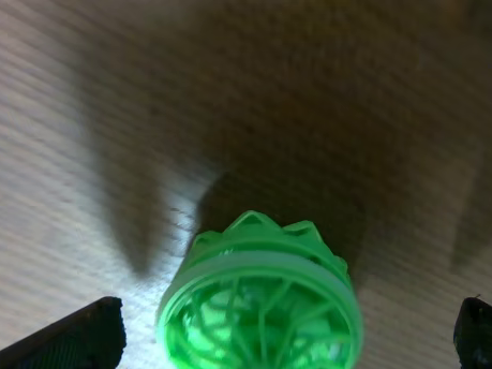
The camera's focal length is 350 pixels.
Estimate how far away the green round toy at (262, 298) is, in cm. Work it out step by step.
Actual size: about 4.7 cm
Opposite edges: (162, 298), (355, 298)
Size in pixels = 355 - 162 = 193 px
Distance from the camera = focal length * actual size / size in pixels = 350 * 4.7 / 193 = 8.5 cm
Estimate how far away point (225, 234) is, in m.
0.087
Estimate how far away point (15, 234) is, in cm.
10.1
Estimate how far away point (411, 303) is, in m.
0.113
